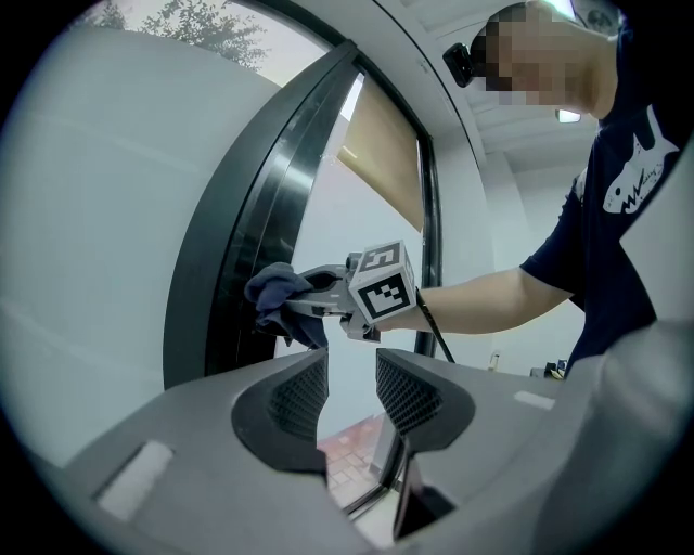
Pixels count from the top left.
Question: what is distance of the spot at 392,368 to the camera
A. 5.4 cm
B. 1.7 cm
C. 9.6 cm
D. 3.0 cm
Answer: C. 9.6 cm

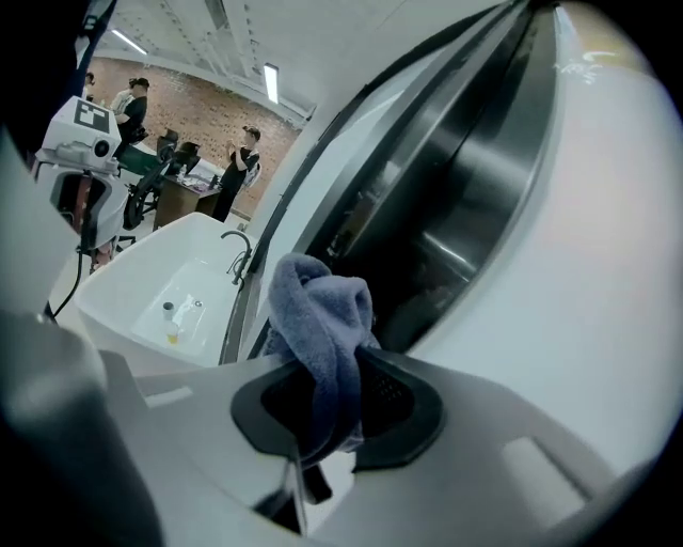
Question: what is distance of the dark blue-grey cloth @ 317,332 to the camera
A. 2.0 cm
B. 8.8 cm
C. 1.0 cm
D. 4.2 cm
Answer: B. 8.8 cm

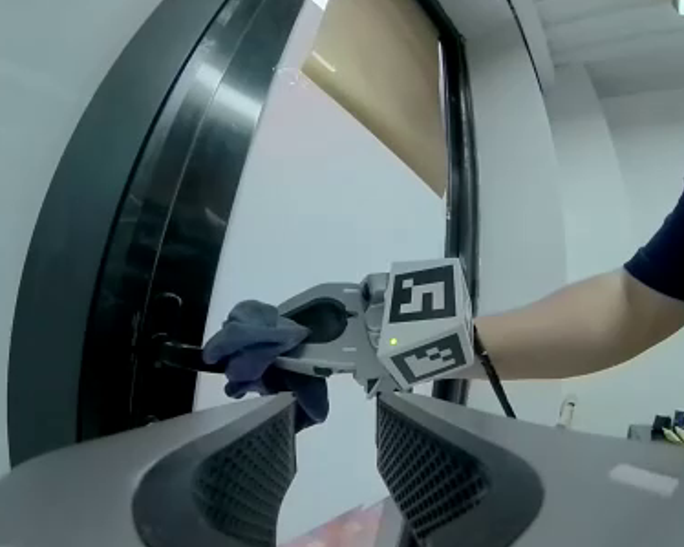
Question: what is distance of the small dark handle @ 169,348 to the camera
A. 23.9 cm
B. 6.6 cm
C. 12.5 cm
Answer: A. 23.9 cm

